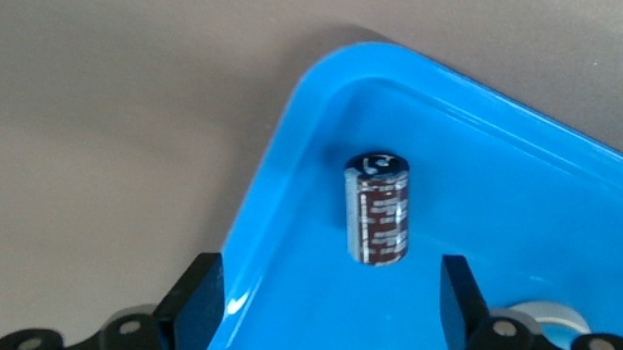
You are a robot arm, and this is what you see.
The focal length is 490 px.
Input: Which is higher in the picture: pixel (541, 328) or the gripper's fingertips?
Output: The gripper's fingertips.
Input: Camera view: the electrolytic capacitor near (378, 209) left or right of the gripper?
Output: Right.
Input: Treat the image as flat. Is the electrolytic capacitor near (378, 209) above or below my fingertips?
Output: Above.
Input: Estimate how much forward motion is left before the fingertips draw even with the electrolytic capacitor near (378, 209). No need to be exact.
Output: Roughly 0.05m.
